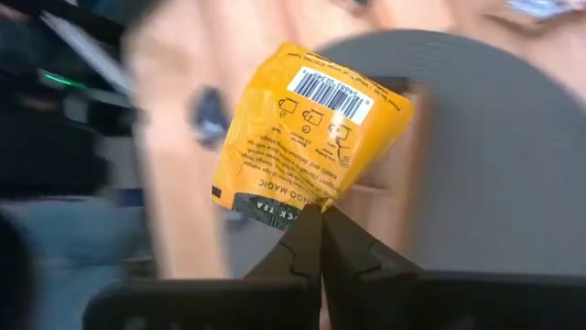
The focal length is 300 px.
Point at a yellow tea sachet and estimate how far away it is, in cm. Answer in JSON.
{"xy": [307, 137], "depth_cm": 10.8}
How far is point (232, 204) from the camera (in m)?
0.121
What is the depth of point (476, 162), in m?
0.229
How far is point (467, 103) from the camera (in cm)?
23.4
